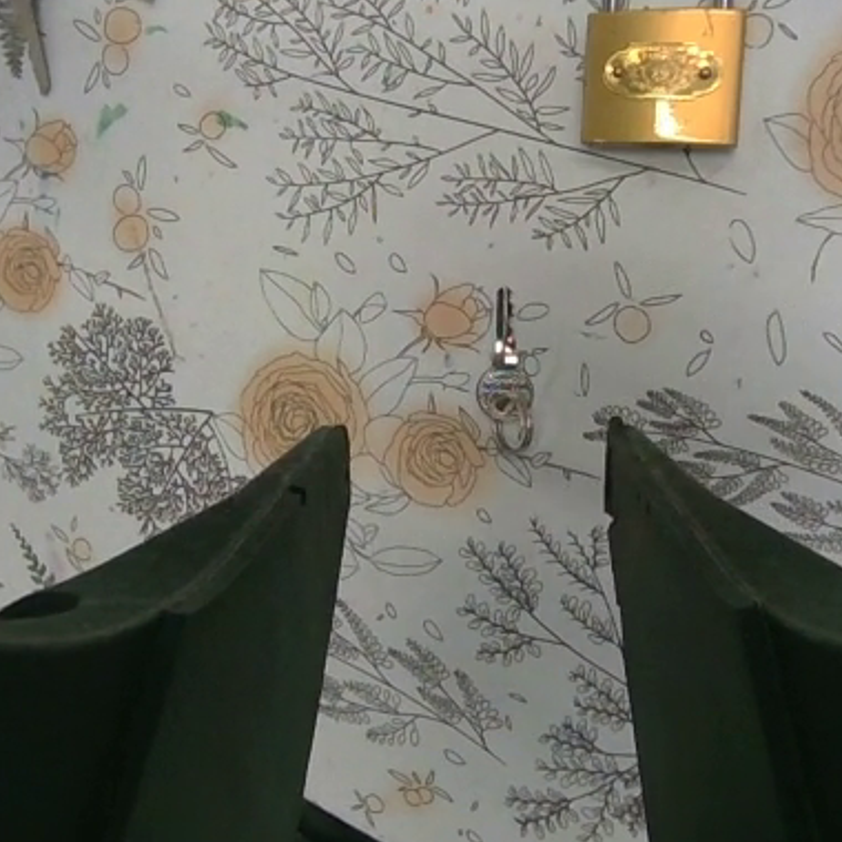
Prompt: If the small silver key at (504, 391) were nudged slightly to the left in the image, would the gap between it and the brass padlock in the photo shrink?
(A) yes
(B) no
Response: B

Prompt: Which edge of the brass padlock, right or left as the camera sees it, should a person grab to hold it at the end farthest from the gripper?
(A) right
(B) left
Response: A

